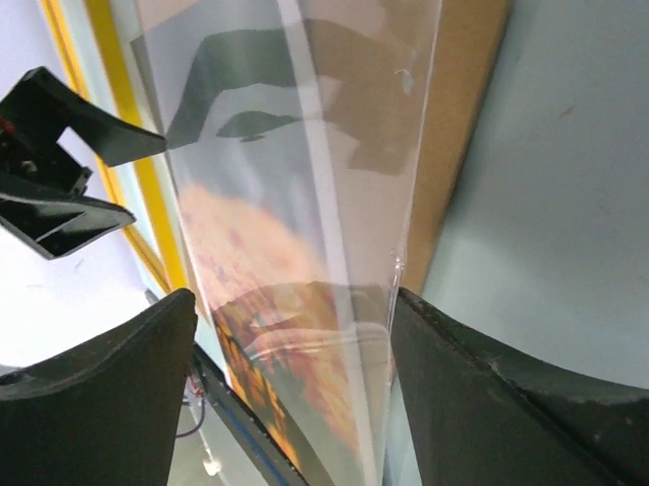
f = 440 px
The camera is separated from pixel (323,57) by 16.3 centimetres.
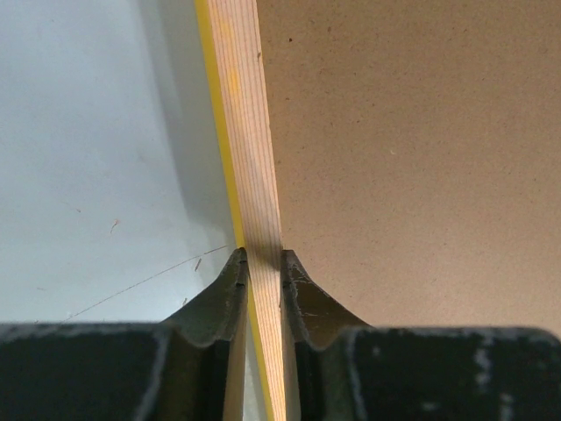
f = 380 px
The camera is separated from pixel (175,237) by 15.2 centimetres.
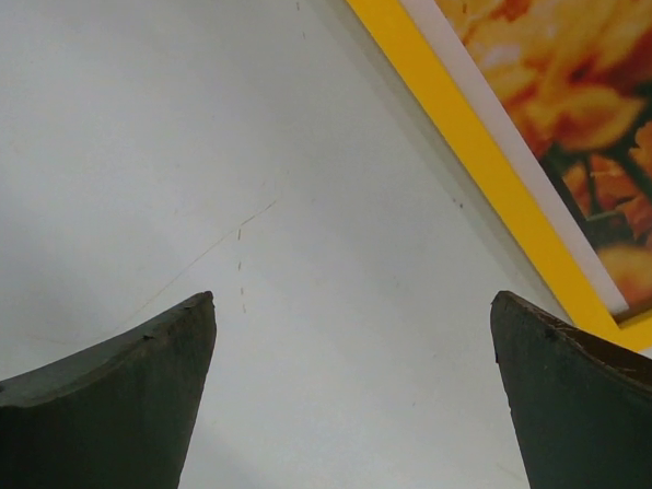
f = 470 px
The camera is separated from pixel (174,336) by 11.9 centimetres.
